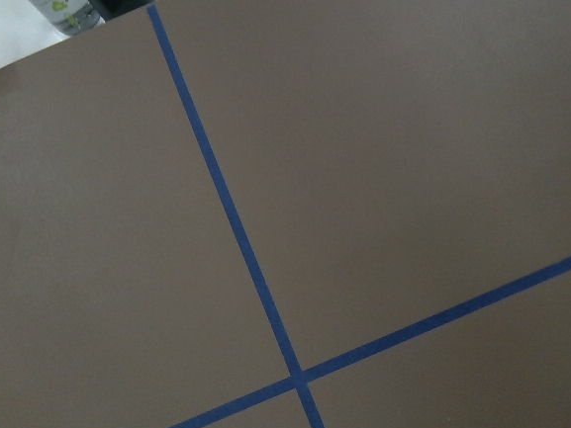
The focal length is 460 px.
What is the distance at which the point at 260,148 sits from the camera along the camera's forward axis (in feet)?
1.41

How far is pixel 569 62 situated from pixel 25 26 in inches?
24.88

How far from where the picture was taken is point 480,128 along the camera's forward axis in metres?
0.41

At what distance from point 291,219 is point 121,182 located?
16.7 centimetres

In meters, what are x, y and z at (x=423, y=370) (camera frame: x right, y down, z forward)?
(0.112, 0.127, 0.373)

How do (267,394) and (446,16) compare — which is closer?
(267,394)

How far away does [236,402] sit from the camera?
385 millimetres

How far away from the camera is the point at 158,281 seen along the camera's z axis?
16.32 inches

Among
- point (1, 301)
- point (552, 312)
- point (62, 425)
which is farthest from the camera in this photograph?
point (1, 301)

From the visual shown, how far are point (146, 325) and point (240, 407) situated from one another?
0.11m

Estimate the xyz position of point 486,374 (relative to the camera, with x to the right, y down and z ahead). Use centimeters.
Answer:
(16.1, 12.8, 36.7)

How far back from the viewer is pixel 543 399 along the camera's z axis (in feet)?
1.18

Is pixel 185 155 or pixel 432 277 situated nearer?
pixel 432 277

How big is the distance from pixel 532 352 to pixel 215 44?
39.9 cm

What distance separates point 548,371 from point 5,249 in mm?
488

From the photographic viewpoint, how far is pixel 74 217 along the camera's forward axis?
437mm

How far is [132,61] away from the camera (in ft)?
1.53

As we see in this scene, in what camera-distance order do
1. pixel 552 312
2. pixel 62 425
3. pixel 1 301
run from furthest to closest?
1. pixel 1 301
2. pixel 62 425
3. pixel 552 312

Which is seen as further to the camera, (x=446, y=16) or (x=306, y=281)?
(x=446, y=16)

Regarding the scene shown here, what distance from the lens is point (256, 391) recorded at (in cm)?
38.5

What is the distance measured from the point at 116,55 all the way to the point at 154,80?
0.172 ft

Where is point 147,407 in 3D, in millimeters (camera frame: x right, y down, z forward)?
(-116, 164, 392)

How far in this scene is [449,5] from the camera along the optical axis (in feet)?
1.44
